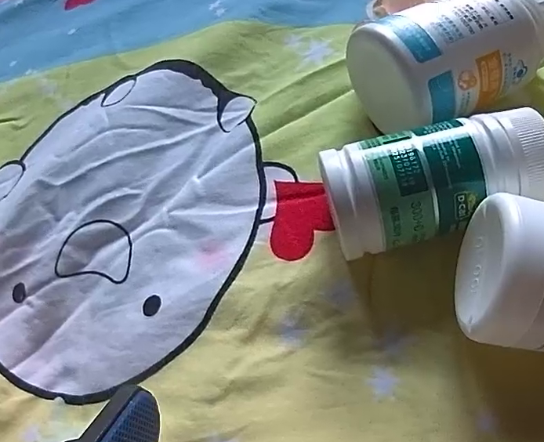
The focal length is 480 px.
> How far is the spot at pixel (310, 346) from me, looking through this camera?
6 inches.
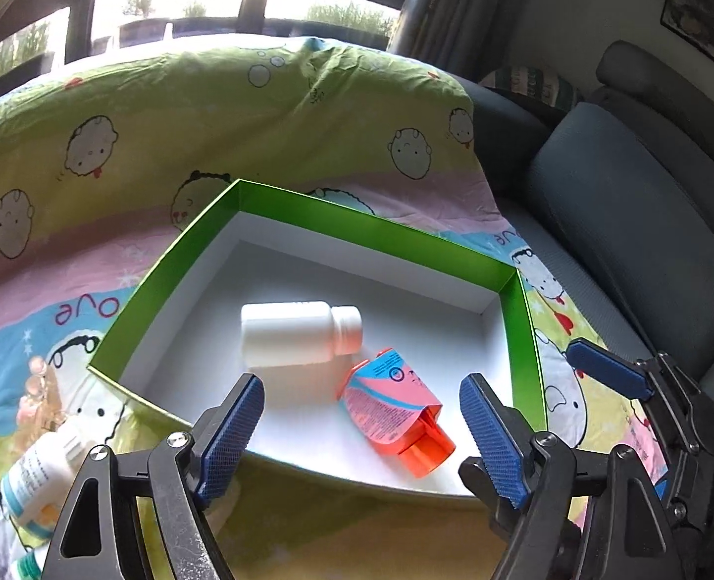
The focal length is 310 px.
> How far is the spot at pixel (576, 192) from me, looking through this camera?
21 inches.
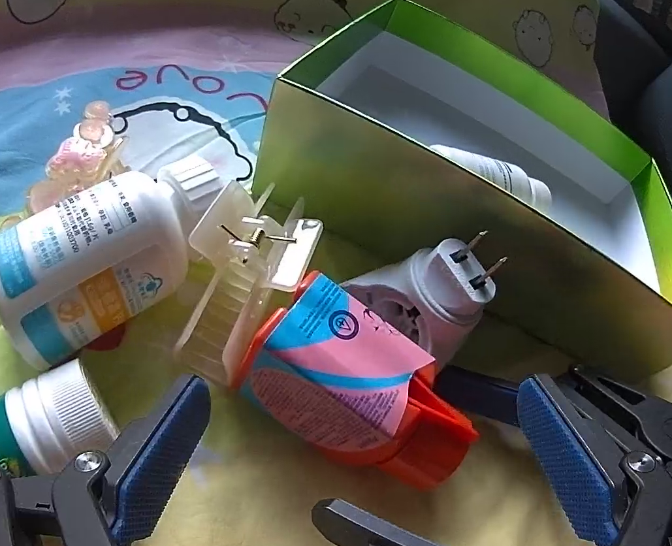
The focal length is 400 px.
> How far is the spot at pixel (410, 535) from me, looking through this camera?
4 inches.
